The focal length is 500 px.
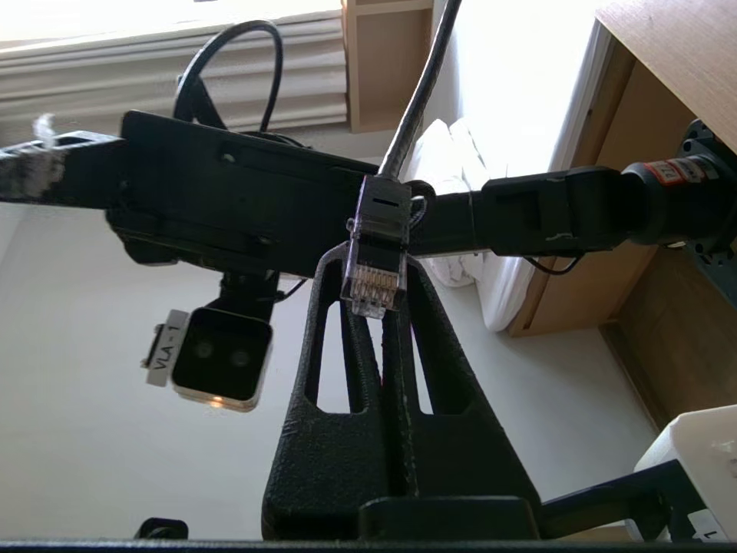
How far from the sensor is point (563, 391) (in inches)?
67.91

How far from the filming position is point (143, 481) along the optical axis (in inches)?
60.63

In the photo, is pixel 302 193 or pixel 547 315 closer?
pixel 302 193

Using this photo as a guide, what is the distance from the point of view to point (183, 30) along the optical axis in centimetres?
209.0

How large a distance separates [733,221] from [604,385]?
138.1cm

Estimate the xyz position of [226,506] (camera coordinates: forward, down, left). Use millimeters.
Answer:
(1493, 707, 441)

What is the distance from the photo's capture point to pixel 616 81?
1108 mm

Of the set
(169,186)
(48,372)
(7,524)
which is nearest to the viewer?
(169,186)

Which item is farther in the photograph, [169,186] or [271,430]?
[271,430]

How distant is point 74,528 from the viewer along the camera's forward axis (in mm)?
1444

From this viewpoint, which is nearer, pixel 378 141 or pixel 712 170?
pixel 712 170

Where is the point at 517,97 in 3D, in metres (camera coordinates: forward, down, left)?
(1.424, -0.497, -0.407)

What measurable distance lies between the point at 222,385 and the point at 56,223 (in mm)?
2624

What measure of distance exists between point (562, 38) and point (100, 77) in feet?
6.54

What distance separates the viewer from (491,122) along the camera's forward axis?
164.3cm

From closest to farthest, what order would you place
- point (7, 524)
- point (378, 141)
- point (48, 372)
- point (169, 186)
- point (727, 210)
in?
point (169, 186) → point (727, 210) → point (7, 524) → point (48, 372) → point (378, 141)

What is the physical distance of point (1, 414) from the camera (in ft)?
5.55

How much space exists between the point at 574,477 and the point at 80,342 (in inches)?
72.08

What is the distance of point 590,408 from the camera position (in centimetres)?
168.4

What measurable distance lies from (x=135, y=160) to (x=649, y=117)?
126.5cm

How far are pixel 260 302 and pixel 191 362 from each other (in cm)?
4.5

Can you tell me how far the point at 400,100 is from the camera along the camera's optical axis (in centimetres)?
246.3

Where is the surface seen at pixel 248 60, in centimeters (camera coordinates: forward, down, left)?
(223.7, -98.9, 55.5)
